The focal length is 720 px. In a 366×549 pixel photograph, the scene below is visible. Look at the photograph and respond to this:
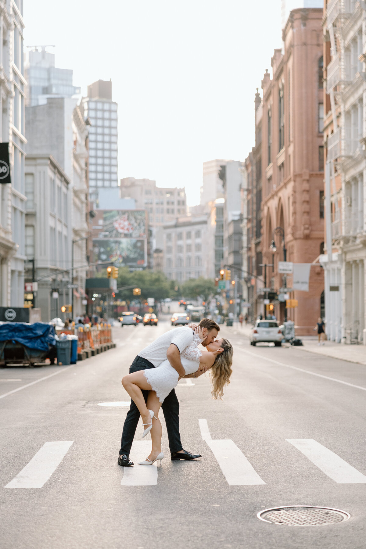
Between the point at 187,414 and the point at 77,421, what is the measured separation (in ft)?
6.69

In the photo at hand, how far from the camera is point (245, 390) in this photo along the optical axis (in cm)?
1689

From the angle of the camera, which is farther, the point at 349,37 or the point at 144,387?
the point at 349,37

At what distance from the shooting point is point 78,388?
17.6 m

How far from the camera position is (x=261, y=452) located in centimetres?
899

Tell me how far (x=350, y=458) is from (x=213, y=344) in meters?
2.25

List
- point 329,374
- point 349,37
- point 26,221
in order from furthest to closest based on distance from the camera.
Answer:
point 26,221
point 349,37
point 329,374

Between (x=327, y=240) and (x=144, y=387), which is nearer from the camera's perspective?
(x=144, y=387)

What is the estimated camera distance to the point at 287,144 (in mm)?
63531

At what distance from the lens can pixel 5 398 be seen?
1555cm

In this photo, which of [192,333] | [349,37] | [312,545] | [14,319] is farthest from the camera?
[349,37]

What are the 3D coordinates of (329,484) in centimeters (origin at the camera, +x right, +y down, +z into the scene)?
(149, 213, 725)

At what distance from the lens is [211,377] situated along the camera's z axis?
27.9ft

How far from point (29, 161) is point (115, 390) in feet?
167

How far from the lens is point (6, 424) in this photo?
11695 millimetres

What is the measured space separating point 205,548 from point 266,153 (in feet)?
248

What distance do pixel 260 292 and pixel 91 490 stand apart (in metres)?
72.1

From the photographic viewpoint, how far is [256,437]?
10.2 meters

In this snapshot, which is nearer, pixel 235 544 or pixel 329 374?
pixel 235 544

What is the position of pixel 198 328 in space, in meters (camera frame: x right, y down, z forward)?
(0.18, 0.62, 8.13)

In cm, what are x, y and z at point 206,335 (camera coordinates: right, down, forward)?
(27, 68, 801)

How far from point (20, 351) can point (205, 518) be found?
67.8ft

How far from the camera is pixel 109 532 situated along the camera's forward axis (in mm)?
5652
